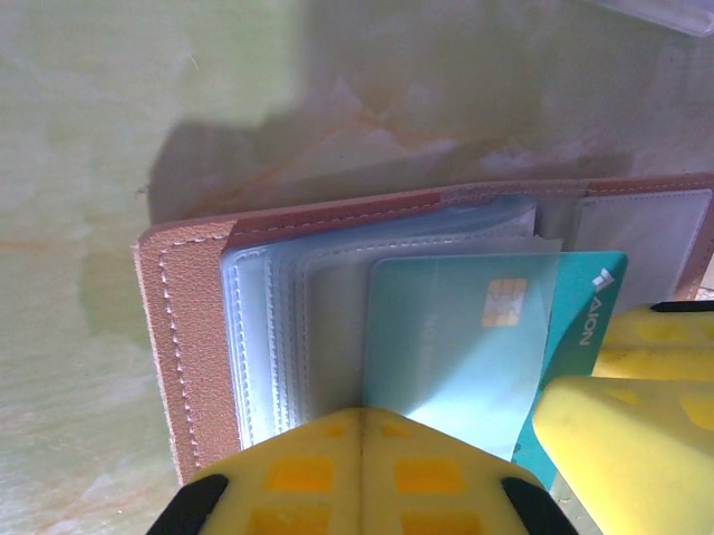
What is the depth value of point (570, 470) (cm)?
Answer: 9.2 cm
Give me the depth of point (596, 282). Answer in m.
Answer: 0.093 m
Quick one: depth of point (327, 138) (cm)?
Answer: 7.9 cm
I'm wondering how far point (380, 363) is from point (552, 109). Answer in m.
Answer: 0.072 m
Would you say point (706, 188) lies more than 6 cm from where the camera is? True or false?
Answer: true
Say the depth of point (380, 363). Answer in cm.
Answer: 8.6 cm
